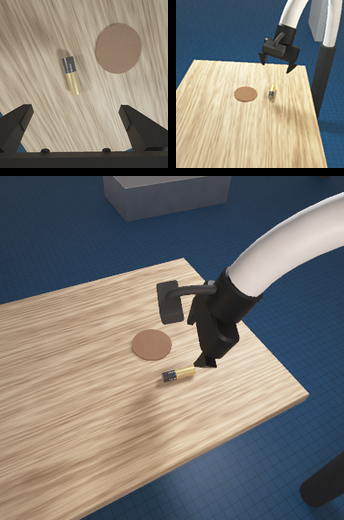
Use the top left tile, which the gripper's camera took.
Input: Tell me whether the coaster is left or right of the end effector.
Output: right
Input: What's the range from the camera to the coaster in centimeters? A rough figure will do. Just the number.
Output: 20
